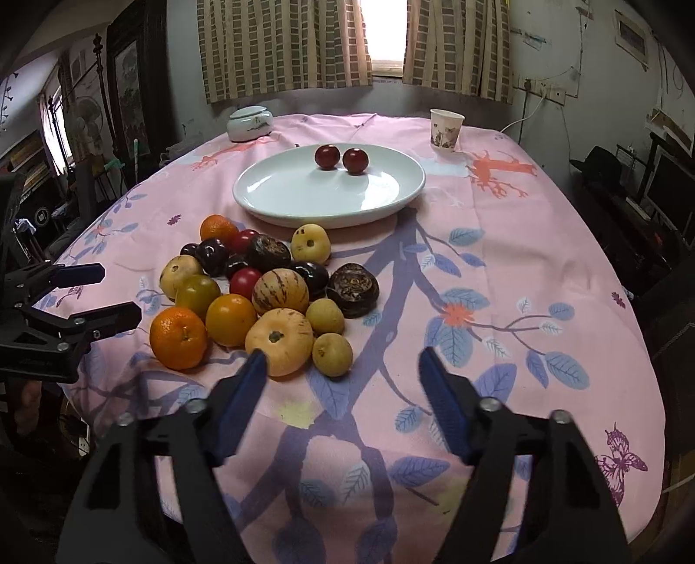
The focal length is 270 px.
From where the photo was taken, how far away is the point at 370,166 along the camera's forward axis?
392mm

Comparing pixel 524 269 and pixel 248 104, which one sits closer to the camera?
pixel 524 269

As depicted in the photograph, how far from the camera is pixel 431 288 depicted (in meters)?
0.222

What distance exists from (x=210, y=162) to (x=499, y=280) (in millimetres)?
618

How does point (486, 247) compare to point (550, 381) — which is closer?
point (550, 381)

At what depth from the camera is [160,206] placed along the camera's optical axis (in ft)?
1.255

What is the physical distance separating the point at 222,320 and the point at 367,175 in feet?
0.991

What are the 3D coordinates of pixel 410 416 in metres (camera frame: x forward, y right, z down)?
(0.145, 0.040, 0.081)

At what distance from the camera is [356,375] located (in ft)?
0.559

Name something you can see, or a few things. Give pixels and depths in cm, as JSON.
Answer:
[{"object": "pale yellow fruit", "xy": [280, 341], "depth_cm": 16.1}]

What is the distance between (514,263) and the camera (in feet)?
0.763

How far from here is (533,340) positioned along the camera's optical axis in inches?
6.61

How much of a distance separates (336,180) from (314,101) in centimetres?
106.8

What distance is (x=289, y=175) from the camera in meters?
0.388

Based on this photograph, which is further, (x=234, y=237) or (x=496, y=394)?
(x=234, y=237)

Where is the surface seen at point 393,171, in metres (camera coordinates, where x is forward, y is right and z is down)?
(0.367, 0.074, -0.167)

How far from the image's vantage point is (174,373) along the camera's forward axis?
0.151m

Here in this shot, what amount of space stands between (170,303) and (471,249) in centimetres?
30.5
